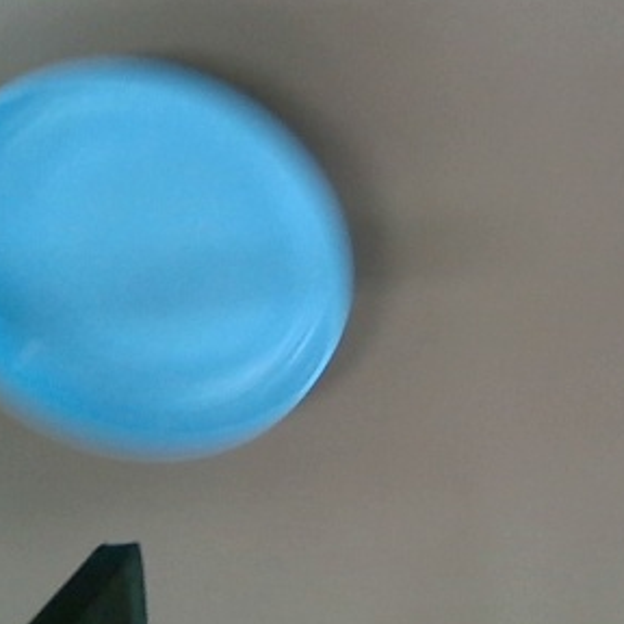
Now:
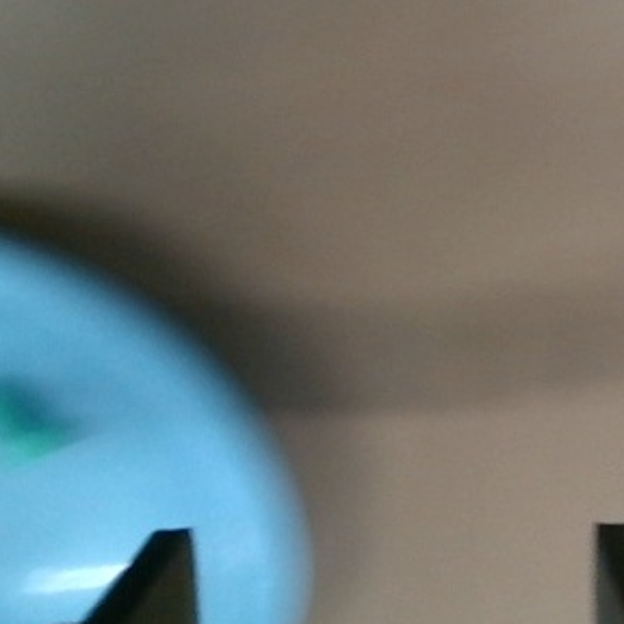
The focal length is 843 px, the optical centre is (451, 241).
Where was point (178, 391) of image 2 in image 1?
[292, 160]
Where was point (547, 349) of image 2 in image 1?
[506, 131]
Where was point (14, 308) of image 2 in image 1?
[197, 113]
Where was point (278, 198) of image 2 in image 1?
[348, 41]
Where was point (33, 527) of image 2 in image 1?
[194, 270]
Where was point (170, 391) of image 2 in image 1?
[287, 160]
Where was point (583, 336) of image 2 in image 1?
[527, 121]
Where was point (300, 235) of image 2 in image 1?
[361, 64]
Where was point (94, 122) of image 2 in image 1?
[244, 0]
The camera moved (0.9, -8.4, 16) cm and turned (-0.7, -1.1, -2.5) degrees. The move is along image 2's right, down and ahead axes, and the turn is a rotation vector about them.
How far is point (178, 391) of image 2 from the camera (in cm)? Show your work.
Same point in image 1: (292, 160)
Lens distortion: small
Without the rotation = (292, 160) rotated by (0.7, 1.1, 2.5) degrees = (312, 143)
Shift in y = 143 - 391 = -248 px
Pixels from centre = 143 - 241 = -98 px
Depth = (focal length * move down - pixels from centre * move ahead) / shift = (843 * (-8.4) - (-98) * 16) / (-248) = (-7081.2 - (-1568)) / (-248) = -5513.2 / (-248) = 22.2 cm
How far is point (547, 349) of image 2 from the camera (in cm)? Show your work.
Same point in image 1: (506, 131)
Lens distortion: small
Without the rotation = (506, 131) rotated by (0.7, 1.1, 2.5) degrees = (527, 123)
Shift in y = 123 - 349 = -226 px
Pixels from centre = 123 - 241 = -118 px
Depth = (focal length * move down - pixels from centre * move ahead) / shift = (843 * (-8.4) - (-118) * 16) / (-226) = (-7081.2 - (-1888)) / (-226) = -5193.2 / (-226) = 23.0 cm
